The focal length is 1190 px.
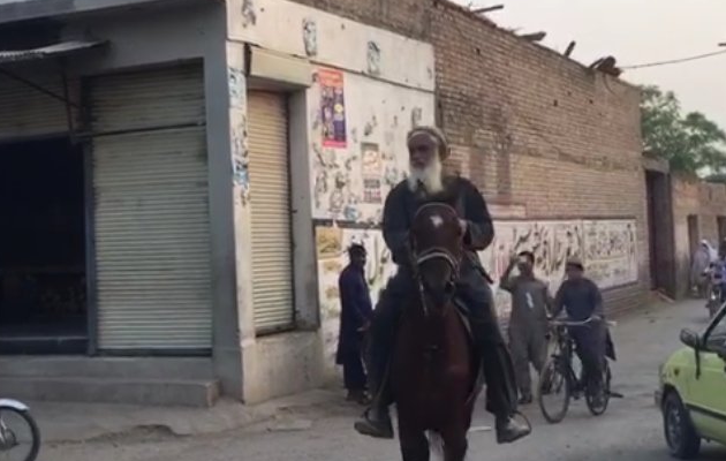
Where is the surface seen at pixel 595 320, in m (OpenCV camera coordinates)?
(2.28, 0.89, 11.75)

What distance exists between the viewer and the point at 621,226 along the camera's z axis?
2356cm

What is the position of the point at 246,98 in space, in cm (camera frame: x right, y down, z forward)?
(-119, -134, 1209)

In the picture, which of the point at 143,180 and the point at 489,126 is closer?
the point at 143,180

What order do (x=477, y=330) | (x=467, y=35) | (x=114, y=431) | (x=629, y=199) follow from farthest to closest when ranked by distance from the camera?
(x=629, y=199)
(x=467, y=35)
(x=114, y=431)
(x=477, y=330)

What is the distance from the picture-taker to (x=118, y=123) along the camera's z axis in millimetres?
12423

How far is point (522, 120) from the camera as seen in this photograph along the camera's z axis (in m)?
19.2

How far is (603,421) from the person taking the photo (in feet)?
37.1

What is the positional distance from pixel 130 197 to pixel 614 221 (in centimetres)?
1296

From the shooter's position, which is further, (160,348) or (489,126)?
(489,126)

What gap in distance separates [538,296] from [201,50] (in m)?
4.22

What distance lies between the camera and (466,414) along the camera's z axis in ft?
21.9

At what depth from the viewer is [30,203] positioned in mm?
17135

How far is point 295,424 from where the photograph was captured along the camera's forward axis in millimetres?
11433

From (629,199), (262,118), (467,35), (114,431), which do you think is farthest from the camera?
(629,199)

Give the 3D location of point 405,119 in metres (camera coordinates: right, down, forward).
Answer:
(0.53, -1.41, 15.14)

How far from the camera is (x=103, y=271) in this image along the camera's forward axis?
498 inches

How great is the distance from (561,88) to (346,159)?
826 centimetres

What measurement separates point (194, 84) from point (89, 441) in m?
3.80

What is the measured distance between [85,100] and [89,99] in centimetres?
4

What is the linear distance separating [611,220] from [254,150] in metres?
12.0

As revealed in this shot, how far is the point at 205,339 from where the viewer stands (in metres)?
12.1
